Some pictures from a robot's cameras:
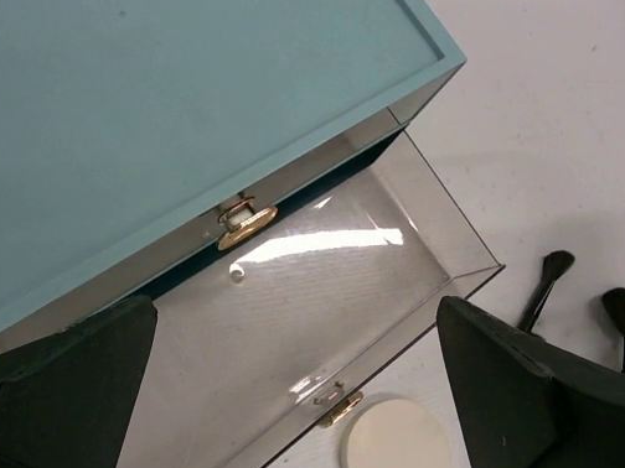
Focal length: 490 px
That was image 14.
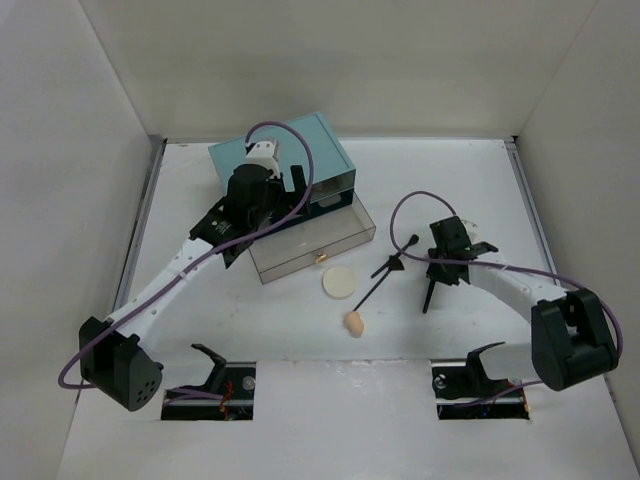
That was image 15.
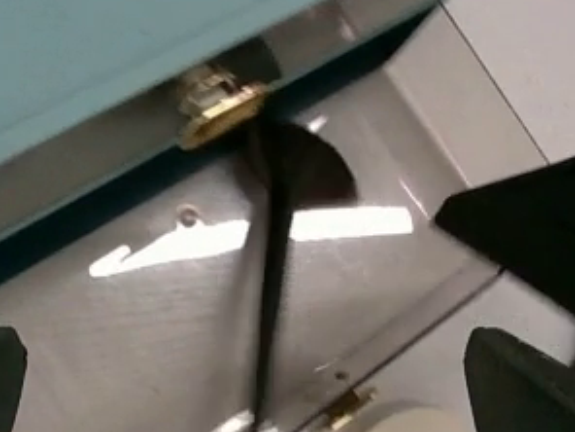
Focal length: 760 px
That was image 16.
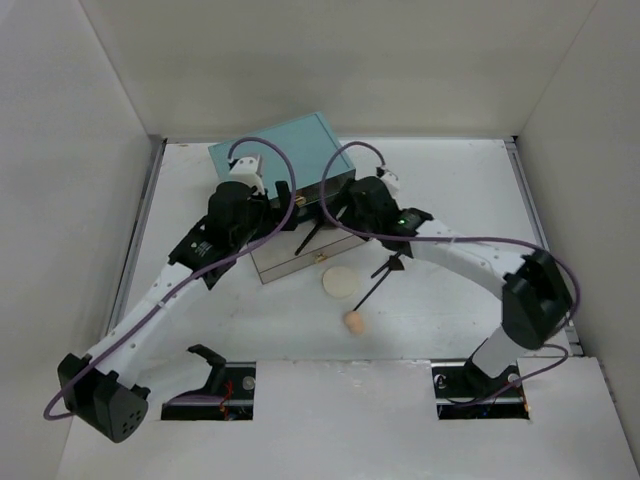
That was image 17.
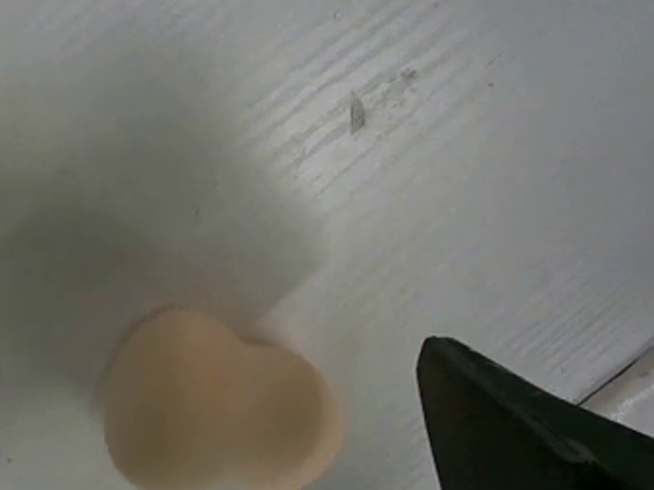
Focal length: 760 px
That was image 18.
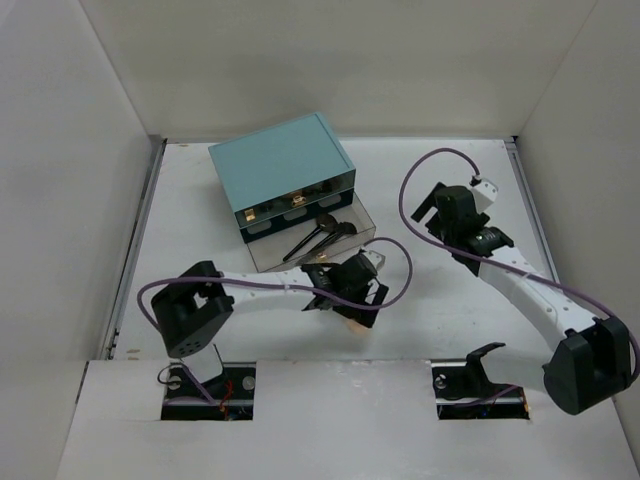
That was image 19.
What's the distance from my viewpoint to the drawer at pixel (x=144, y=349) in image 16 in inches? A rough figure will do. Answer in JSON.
{"value_in": 15}

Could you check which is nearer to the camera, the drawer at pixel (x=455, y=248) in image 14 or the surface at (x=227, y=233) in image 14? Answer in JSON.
{"value": "surface at (x=227, y=233) in image 14"}

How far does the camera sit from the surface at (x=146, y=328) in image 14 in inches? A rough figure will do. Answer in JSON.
{"value_in": 6}

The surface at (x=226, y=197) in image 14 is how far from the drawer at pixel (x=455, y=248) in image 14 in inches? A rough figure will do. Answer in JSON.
{"value_in": 10}

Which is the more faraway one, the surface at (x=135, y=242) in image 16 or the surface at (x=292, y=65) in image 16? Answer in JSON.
{"value": "surface at (x=135, y=242) in image 16"}

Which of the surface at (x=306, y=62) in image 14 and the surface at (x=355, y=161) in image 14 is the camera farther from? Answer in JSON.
{"value": "surface at (x=355, y=161) in image 14"}

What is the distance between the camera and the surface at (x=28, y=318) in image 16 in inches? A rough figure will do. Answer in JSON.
{"value_in": 15}

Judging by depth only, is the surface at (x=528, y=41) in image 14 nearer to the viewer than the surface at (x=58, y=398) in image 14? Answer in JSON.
{"value": false}

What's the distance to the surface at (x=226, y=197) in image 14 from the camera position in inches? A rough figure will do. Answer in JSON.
{"value_in": 9}

